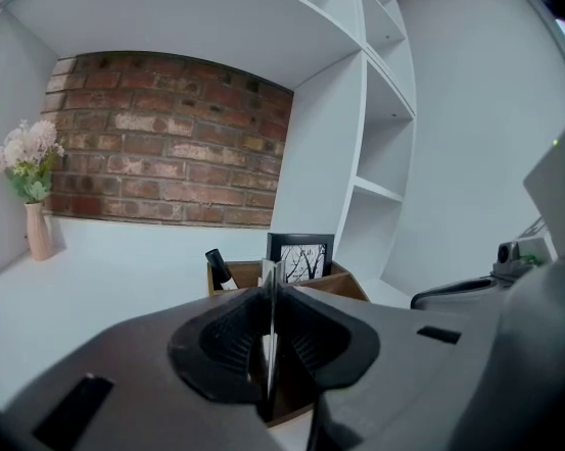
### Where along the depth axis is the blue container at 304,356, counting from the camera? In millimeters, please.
not in this picture

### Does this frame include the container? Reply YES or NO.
YES

